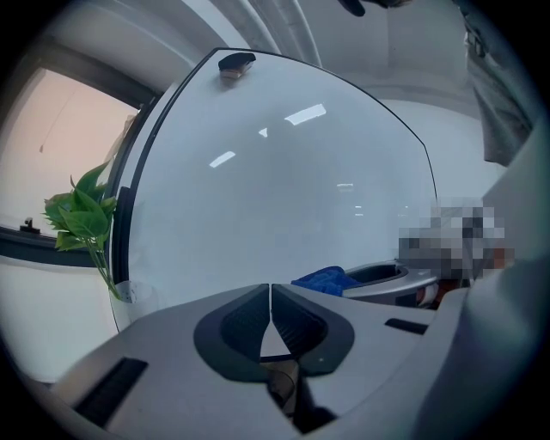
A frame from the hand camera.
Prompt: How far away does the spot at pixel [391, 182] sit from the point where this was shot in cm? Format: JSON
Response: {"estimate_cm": 29.6}

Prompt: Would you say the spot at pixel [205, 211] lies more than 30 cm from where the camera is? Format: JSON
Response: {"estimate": false}

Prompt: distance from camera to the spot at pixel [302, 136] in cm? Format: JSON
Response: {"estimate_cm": 24.1}

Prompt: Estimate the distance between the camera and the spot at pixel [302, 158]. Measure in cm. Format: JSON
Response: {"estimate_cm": 23.6}

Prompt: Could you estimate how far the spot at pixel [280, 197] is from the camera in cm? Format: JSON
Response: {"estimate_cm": 22.2}

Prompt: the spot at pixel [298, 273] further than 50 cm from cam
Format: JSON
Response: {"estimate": false}

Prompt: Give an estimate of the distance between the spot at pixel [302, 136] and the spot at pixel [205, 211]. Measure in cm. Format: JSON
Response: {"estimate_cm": 24.1}

